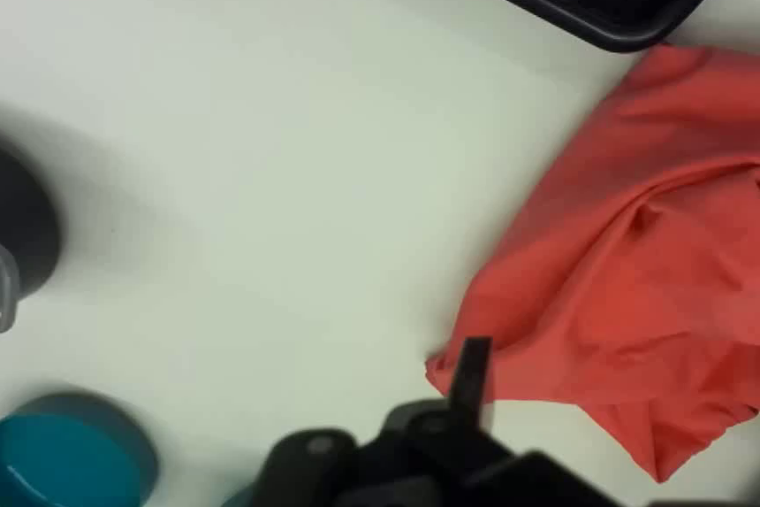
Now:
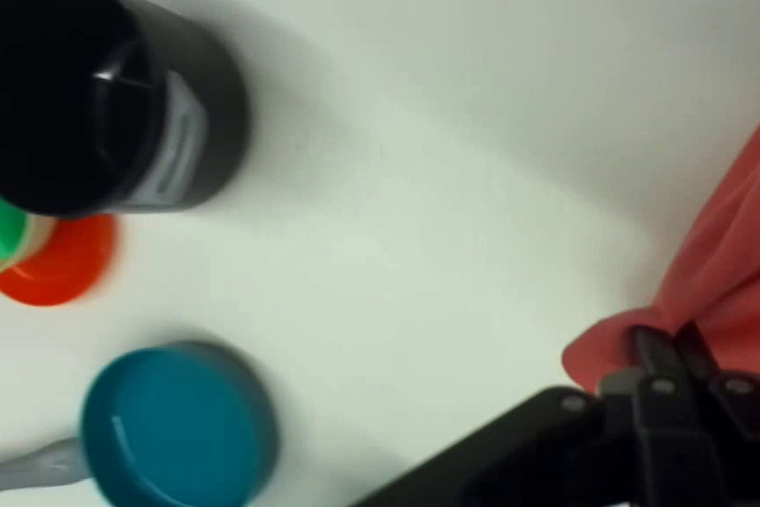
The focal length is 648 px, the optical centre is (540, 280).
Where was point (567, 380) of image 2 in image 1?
[385, 387]
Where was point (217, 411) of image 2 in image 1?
[99, 445]
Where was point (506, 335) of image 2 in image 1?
[330, 360]
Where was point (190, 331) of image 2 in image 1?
[58, 385]
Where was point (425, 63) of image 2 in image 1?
[212, 153]
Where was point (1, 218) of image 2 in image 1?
out of view
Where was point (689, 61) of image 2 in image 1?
[440, 139]
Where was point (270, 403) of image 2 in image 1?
[144, 430]
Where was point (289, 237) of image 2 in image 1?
[125, 304]
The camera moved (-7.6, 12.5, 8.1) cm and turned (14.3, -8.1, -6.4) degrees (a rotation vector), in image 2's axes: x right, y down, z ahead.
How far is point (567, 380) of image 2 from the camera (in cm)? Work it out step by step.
Same point in image 1: (385, 387)
Lens distortion: small
Without the rotation = (385, 387) rotated by (-14.3, 8.1, 6.4) degrees = (451, 544)
Shift in y = 544 − 380 = 164 px
Pixels from centre = 544 − 280 = 264 px
Depth = (focal length × move down − pixels from centre × move ahead) / shift = (648 × 12.5 − 264 × 8.1) / 164 = (8100 − 2138.4) / 164 = 5961.6 / 164 = 36.4 cm
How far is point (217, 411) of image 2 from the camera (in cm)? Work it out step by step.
Same point in image 1: (99, 445)
Lens distortion: small
Without the rotation = (99, 445) rotated by (-14.3, 8.1, 6.4) degrees = (167, 562)
Shift in y = 562 − 411 = 151 px
Pixels from centre = 562 − 280 = 282 px
Depth = (focal length × move down − pixels from centre × move ahead) / shift = (648 × 12.5 − 282 × 8.1) / 151 = (8100 − 2284.2) / 151 = 5815.8 / 151 = 38.5 cm
